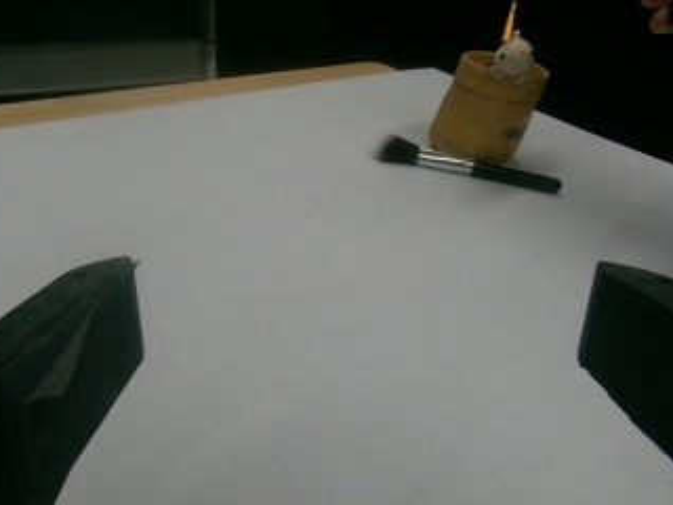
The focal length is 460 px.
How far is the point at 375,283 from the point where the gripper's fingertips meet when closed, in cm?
14.6

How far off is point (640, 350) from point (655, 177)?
1.498ft

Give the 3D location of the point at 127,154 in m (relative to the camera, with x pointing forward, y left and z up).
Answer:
(0.327, 0.154, 0.072)

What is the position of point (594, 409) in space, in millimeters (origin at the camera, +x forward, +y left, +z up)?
(215, -118, -72)

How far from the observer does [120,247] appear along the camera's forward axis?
246mm

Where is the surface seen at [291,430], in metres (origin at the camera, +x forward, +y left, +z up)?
(0.178, 0.018, -0.070)

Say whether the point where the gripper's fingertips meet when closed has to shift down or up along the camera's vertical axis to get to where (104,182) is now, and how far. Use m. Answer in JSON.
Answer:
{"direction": "up", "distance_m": 0.054}

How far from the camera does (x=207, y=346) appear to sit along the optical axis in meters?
0.204

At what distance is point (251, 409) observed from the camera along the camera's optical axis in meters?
0.182

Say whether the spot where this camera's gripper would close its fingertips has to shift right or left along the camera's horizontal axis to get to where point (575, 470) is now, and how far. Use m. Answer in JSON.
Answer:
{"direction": "right", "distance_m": 0.092}

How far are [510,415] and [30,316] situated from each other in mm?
195

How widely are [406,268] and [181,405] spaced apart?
0.491 ft

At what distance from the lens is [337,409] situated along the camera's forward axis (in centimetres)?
19.0

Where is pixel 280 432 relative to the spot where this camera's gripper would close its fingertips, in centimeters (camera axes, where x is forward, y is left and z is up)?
(6.3, 2.6, -6.3)

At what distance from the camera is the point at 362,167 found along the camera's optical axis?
370 mm

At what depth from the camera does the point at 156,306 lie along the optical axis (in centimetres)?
21.7

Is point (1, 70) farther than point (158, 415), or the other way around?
point (1, 70)

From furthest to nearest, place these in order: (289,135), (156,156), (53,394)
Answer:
1. (289,135)
2. (156,156)
3. (53,394)

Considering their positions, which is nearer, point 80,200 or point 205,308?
point 205,308

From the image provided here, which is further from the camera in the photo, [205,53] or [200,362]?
[205,53]

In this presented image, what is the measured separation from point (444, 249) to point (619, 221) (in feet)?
0.549

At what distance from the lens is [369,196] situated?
335 mm

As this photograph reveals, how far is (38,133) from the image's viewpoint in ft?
1.081

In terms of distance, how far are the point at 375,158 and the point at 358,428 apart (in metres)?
0.254

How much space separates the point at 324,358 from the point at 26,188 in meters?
0.218

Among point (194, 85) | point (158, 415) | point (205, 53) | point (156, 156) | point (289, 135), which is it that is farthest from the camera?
point (205, 53)

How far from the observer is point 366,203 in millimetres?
327
